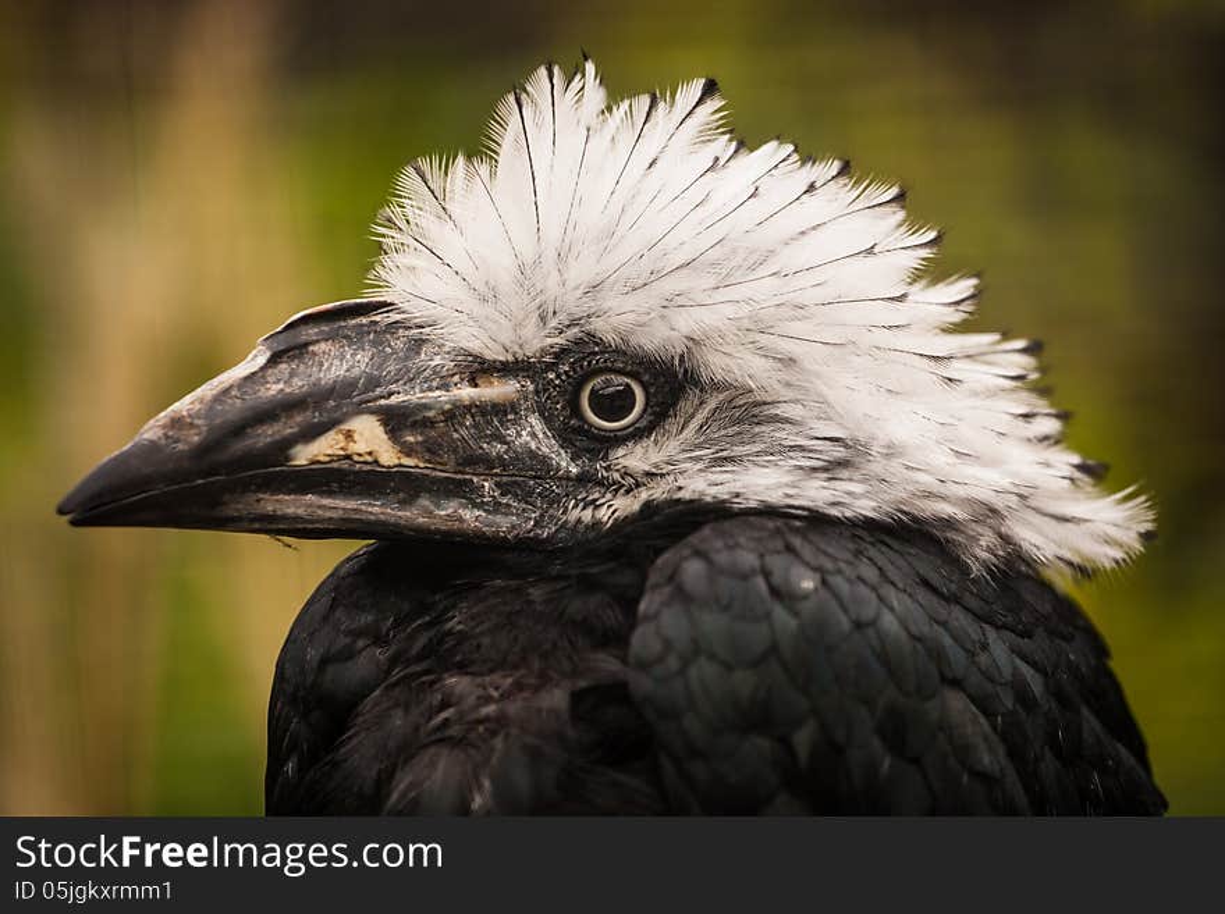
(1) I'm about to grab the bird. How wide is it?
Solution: 165 millimetres
